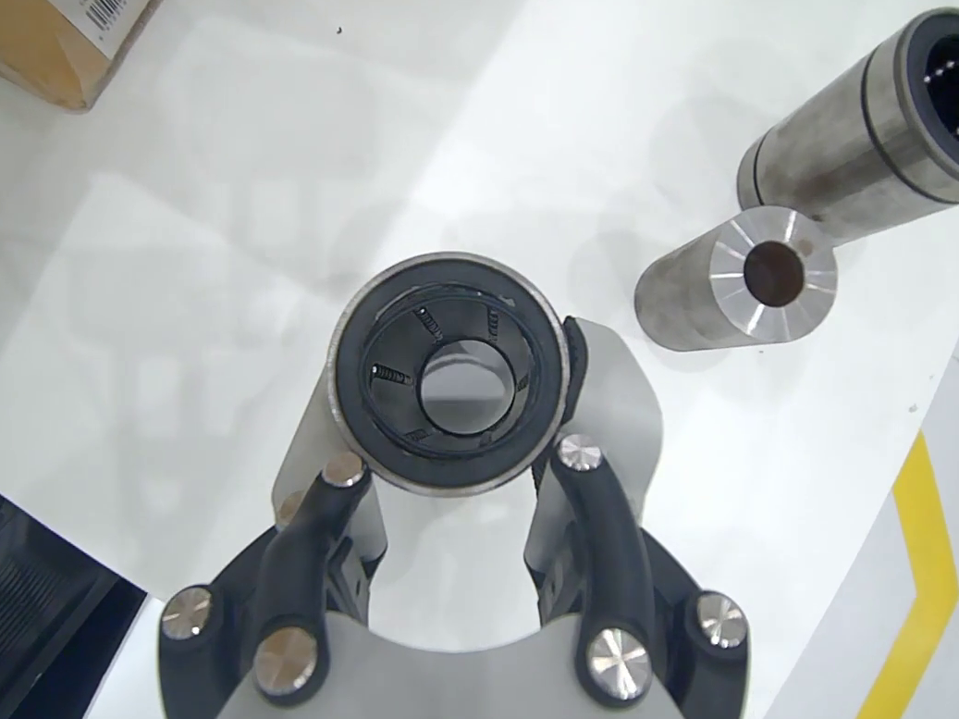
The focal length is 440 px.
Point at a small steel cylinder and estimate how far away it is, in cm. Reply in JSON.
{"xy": [734, 285], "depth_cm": 11.4}
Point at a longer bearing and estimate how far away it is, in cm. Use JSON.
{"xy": [895, 118], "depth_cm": 10.1}
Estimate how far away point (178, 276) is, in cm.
16.3
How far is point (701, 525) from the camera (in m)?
0.16
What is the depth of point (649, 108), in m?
0.17
